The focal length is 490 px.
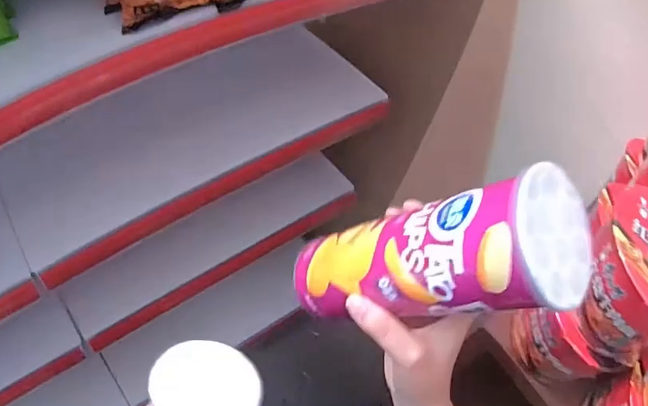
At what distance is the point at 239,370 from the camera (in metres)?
0.298

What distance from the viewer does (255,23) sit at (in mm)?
514

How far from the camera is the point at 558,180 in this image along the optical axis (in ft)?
0.743

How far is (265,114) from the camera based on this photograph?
0.771 meters

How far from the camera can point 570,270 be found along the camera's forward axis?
0.707ft

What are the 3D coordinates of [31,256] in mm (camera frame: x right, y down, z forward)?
(-417, 69, 604)

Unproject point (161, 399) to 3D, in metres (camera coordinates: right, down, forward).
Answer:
(-0.098, 0.119, 0.268)

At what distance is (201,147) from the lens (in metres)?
0.720

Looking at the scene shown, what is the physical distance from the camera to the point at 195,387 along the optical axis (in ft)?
0.919

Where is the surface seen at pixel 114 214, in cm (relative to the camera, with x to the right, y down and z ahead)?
(-30.3, 1.2, 66.3)

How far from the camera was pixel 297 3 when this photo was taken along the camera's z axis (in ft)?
1.756

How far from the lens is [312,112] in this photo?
80.4cm
